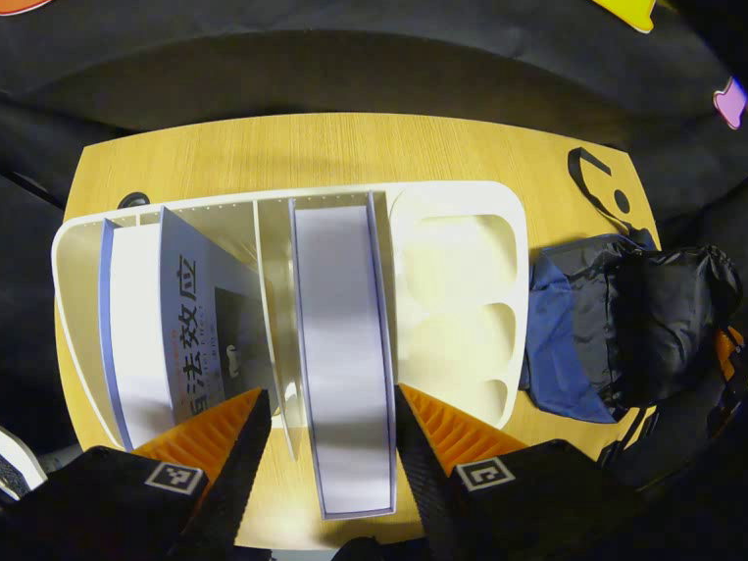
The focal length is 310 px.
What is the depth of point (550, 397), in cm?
31.8
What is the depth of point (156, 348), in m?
0.11
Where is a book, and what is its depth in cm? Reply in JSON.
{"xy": [341, 308], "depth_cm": 12.6}
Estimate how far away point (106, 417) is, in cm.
18.3
